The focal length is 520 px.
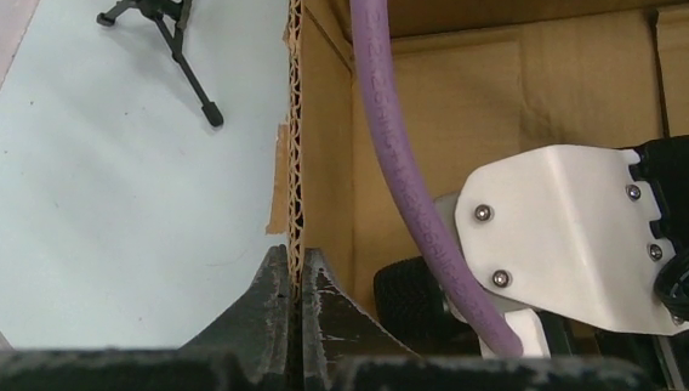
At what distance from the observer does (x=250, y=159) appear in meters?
0.442

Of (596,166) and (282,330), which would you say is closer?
(282,330)

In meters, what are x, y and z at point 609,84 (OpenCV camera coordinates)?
(0.152, -0.064, 0.311)

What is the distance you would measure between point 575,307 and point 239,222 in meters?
0.333

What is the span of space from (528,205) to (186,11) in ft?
1.339

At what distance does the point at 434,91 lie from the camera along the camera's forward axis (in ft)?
1.084

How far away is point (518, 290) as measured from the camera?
149 millimetres

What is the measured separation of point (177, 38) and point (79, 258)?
9.71 inches

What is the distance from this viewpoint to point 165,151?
18.90 inches

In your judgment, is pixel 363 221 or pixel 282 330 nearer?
pixel 282 330

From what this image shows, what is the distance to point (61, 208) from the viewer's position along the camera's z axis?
0.533 metres

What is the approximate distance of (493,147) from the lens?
1.048 feet

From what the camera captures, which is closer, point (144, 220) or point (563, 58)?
point (563, 58)

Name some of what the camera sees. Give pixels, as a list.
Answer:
- box wall [299,81]

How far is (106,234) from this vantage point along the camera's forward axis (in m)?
0.503

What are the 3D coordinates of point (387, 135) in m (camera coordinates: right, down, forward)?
(0.009, -0.012, 0.109)

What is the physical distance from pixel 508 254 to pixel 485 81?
0.649 ft

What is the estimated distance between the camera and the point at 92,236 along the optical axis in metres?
0.510
